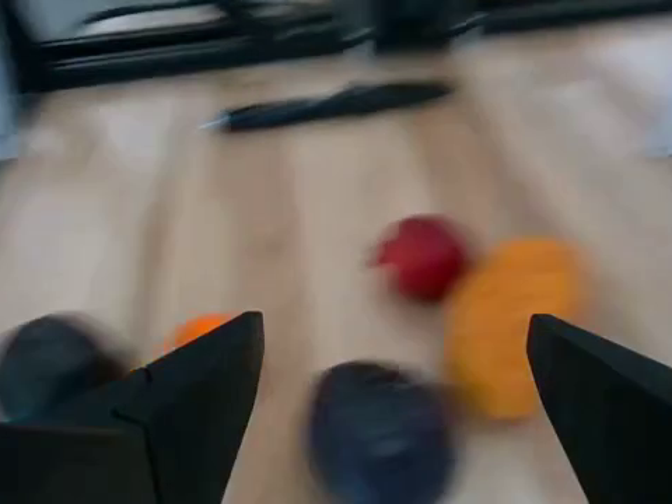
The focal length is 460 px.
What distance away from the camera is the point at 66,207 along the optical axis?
0.34 meters

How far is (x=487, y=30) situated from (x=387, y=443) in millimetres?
442

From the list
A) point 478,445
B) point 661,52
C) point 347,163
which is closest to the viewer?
point 478,445

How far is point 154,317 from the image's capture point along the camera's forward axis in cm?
26.3

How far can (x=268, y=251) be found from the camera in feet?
0.95

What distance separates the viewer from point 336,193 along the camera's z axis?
0.32m

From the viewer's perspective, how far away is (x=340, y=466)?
0.511 ft

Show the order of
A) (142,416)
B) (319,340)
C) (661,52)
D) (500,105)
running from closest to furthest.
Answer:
(142,416)
(319,340)
(500,105)
(661,52)

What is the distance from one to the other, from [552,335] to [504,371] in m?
0.10

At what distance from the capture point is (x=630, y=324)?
233 mm

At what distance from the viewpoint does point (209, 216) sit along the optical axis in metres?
0.32

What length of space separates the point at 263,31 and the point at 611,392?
448 millimetres

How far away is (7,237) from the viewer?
31.9cm

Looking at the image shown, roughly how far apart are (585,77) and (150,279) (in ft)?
1.30

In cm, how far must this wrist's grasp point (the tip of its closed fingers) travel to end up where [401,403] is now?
6.5

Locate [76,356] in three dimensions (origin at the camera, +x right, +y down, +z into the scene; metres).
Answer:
(-0.111, 0.045, 0.197)

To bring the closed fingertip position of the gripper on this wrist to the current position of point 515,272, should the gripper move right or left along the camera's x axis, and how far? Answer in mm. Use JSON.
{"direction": "right", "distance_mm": 66}

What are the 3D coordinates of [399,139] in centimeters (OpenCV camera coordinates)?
(5.0, -8.9, 35.7)

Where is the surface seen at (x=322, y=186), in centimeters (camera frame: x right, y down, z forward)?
(-0.9, -4.6, 32.7)

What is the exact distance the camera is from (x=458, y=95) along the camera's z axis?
39.1 centimetres

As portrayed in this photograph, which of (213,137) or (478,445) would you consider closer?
(478,445)

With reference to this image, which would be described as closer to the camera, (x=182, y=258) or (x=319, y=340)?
(x=319, y=340)

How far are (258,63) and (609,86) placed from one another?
325 millimetres

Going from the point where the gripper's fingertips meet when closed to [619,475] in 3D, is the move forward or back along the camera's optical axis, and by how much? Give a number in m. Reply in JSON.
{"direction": "back", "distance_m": 0.035}

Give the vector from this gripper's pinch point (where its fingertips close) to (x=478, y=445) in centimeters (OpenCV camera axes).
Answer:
(4.9, 6.8, 9.2)

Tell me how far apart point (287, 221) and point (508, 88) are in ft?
0.78
